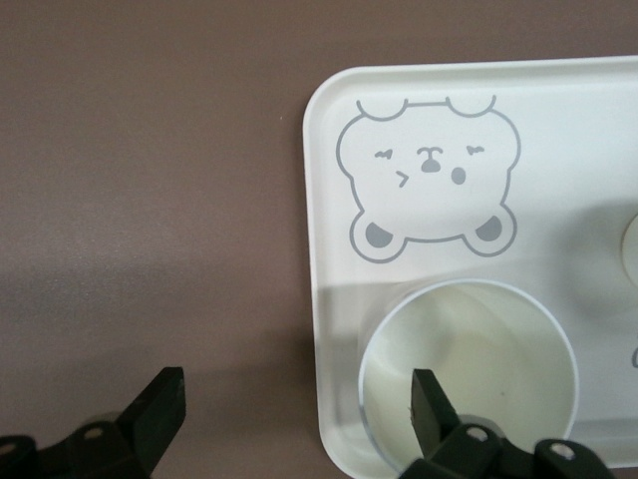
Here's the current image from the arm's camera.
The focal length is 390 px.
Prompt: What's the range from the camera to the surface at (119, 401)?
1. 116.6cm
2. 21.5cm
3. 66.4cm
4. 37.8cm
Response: 2

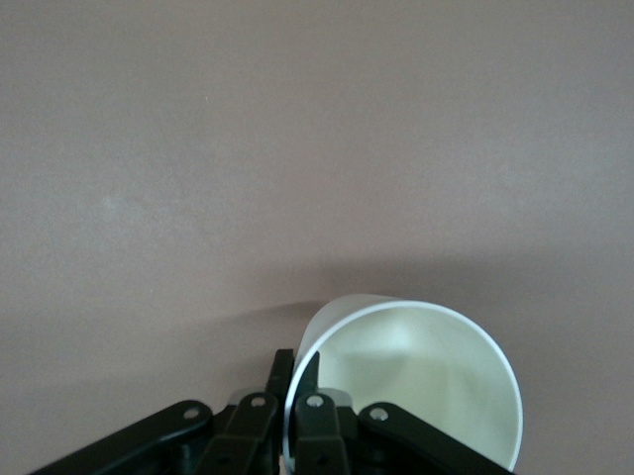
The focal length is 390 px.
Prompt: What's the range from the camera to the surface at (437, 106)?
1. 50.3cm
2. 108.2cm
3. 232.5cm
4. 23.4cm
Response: 4

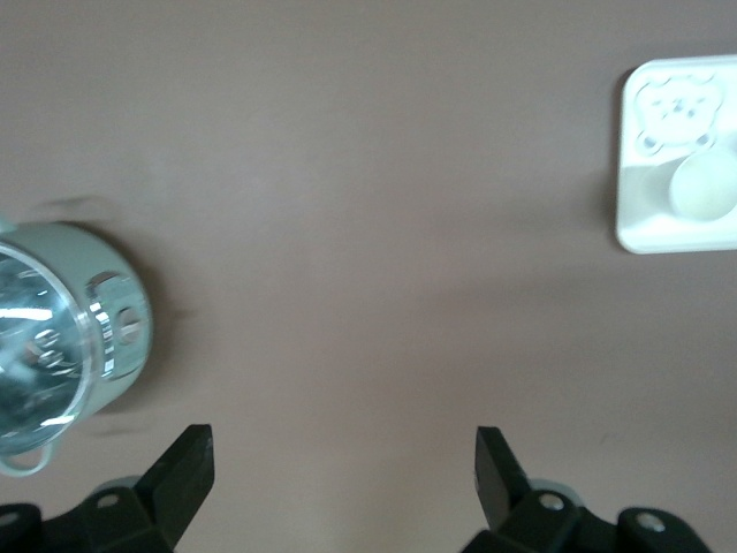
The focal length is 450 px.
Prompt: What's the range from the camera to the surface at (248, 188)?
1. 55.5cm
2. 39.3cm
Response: 1

